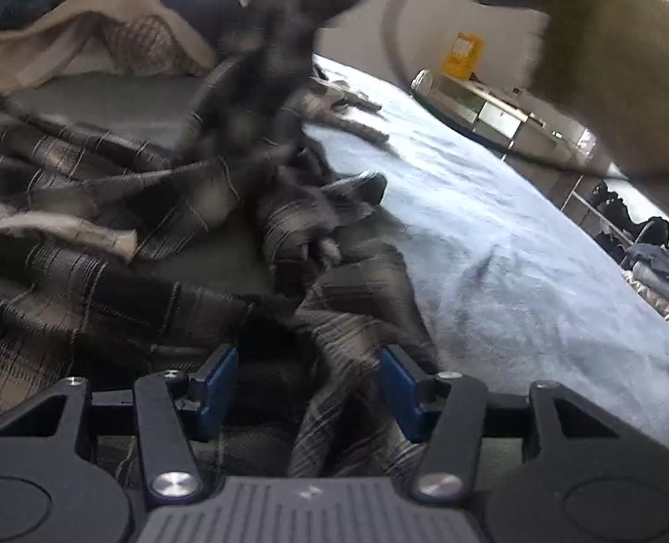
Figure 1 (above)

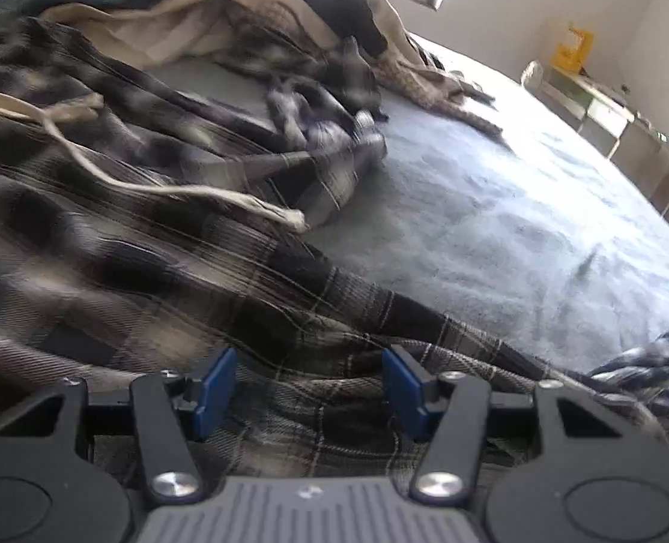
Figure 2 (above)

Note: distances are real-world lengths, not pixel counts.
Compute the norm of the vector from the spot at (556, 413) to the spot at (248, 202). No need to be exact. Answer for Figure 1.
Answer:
Estimated: 258 millimetres.
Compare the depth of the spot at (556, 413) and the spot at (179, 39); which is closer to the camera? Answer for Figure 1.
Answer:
Closer: the spot at (556, 413)
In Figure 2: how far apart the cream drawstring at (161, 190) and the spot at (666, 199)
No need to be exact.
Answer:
Somewhere around 2238 millimetres.
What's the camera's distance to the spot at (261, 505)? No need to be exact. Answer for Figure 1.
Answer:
Approximately 58 millimetres.
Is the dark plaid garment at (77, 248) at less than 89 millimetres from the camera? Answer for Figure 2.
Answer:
No
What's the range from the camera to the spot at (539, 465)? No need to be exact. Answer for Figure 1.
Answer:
Its depth is about 65 millimetres.
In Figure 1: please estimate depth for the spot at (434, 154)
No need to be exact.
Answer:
Maybe 826 millimetres.
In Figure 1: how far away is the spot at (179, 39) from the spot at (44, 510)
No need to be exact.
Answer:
Roughly 624 millimetres.
